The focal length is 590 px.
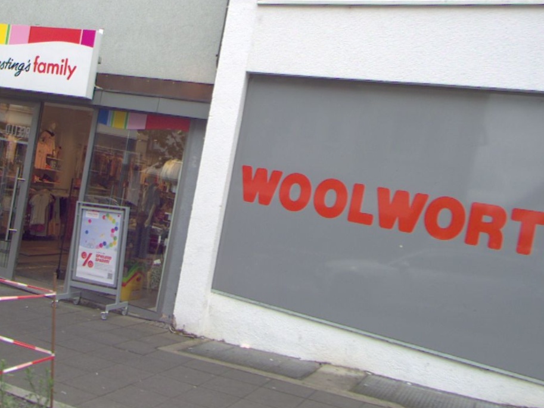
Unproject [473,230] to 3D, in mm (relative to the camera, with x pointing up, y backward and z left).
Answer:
(-241, -5884, -1823)

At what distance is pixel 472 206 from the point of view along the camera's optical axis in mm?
5901

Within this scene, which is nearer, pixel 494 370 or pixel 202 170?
pixel 494 370

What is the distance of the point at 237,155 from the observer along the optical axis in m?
6.75

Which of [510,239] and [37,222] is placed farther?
[37,222]

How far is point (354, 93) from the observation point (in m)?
6.33

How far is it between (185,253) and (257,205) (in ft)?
3.52

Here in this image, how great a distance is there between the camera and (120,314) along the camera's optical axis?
718cm

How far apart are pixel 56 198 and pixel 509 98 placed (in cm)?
794

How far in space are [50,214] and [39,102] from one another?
3492 millimetres

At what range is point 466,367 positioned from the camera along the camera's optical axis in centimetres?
588

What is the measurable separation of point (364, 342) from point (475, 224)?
1521 millimetres

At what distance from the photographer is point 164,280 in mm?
7333

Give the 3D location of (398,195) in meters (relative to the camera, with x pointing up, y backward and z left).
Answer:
(0.08, -6.11, -1.20)

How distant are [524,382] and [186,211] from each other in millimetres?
3768

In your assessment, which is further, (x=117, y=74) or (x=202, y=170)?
(x=117, y=74)

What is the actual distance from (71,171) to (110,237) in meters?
6.70

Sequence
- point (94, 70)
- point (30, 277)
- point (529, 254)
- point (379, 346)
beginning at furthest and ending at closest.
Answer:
point (30, 277) → point (94, 70) → point (379, 346) → point (529, 254)

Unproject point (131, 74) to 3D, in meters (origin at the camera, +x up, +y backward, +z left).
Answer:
(1.65, -7.61, 1.86)

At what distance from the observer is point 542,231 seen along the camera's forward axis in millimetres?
5675

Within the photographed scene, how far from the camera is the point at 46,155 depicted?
12.1 meters

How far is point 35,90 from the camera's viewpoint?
724cm

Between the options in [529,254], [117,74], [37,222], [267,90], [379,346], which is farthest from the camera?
[37,222]
